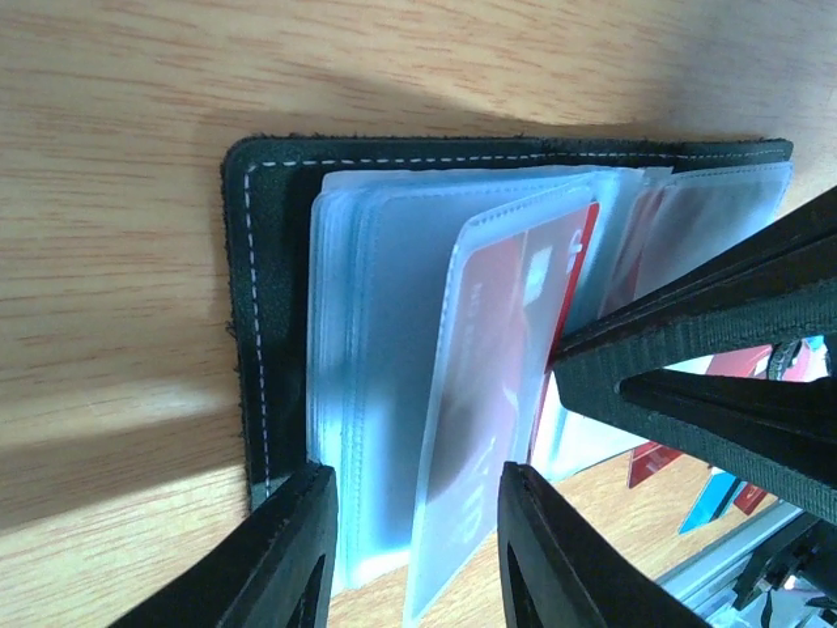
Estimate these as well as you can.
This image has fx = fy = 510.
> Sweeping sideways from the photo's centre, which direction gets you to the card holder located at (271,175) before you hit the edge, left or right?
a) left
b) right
a)
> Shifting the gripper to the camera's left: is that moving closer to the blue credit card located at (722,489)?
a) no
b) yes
a)
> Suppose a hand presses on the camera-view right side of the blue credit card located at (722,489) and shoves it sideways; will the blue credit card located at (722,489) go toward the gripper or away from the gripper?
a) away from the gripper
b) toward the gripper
b)
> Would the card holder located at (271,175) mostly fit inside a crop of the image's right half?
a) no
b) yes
a)
